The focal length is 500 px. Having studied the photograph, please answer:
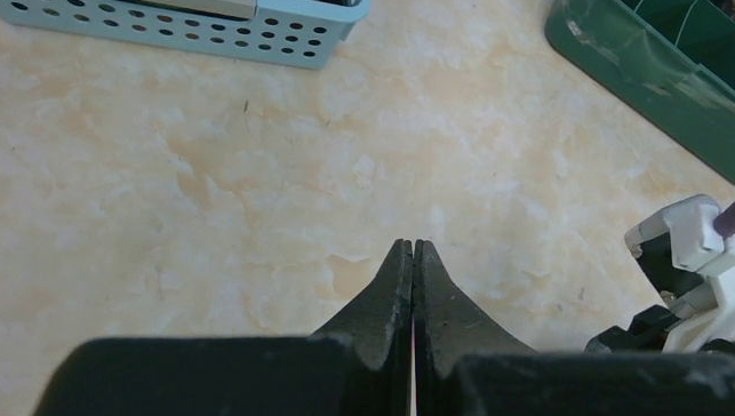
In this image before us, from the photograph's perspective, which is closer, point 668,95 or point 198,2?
point 198,2

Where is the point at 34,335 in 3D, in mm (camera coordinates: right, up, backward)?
(-169, -65, -269)

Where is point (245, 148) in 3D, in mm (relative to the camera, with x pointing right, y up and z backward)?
(-79, 39, -328)

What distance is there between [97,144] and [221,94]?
79 millimetres

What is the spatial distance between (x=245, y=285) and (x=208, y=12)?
6.34 inches

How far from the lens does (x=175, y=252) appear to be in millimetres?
299

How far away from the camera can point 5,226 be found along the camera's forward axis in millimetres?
277

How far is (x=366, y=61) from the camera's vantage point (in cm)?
37.7

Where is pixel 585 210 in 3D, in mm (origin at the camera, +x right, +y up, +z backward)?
(187, -2, -406)

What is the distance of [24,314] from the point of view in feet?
0.88

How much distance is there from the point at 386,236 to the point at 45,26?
0.24 m

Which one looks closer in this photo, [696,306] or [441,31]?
[696,306]

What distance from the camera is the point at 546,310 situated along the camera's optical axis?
36.8 centimetres

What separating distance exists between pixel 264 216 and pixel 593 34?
31.6cm

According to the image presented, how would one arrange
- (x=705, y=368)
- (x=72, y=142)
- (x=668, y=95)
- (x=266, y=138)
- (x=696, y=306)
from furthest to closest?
1. (x=668, y=95)
2. (x=266, y=138)
3. (x=72, y=142)
4. (x=696, y=306)
5. (x=705, y=368)

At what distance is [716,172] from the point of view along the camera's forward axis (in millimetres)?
477

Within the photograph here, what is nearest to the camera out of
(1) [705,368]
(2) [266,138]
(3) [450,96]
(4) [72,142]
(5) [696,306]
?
(1) [705,368]

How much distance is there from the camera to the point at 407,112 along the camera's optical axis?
37.6 cm

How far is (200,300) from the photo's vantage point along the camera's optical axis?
297 millimetres

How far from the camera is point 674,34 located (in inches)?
17.83

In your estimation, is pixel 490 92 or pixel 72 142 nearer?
pixel 72 142

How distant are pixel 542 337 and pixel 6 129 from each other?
365 mm

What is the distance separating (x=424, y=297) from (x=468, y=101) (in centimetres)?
32.4
